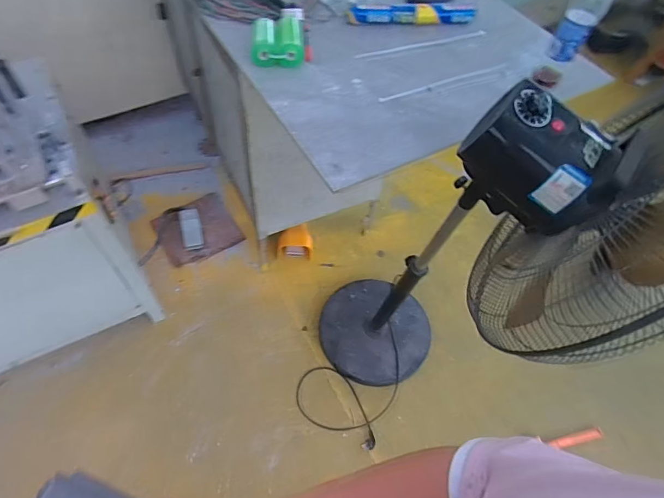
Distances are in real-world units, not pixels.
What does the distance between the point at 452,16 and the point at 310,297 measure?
1.060 m

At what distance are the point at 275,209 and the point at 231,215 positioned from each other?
49.1 cm

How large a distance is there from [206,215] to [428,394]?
1172 millimetres

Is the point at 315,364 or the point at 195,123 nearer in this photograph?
the point at 315,364

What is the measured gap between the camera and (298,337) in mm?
1581

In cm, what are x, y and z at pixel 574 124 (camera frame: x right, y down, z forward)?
(31.7, -16.3, 58.6)

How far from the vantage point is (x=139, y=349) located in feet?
4.803

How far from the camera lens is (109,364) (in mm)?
1414

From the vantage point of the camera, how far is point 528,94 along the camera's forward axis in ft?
1.877

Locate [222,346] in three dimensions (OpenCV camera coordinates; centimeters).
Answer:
(-42.1, 37.2, 152.5)

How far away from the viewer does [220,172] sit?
5.948 ft

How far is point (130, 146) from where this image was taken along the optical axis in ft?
6.725

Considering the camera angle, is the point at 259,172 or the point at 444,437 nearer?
the point at 259,172

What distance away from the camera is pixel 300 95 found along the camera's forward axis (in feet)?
3.020

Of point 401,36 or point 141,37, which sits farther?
point 141,37

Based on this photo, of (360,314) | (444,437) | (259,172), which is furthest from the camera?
(360,314)

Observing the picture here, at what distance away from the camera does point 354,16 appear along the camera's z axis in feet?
3.437

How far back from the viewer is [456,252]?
1.716 m

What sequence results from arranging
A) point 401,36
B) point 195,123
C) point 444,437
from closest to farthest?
point 401,36
point 444,437
point 195,123

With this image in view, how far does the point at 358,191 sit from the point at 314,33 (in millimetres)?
631

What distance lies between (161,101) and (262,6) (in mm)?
1266

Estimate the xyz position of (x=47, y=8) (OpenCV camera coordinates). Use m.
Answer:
(-1.116, -0.936, 1.587)

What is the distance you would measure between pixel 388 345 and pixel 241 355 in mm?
557
